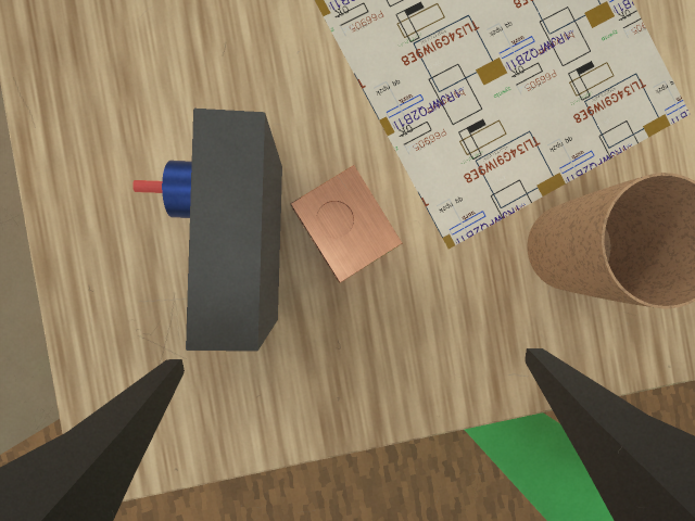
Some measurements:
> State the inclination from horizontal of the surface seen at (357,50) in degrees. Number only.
0
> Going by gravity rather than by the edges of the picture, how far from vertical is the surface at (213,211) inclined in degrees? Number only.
90
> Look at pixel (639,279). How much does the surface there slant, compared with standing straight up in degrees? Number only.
3
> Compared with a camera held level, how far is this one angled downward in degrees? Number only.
85
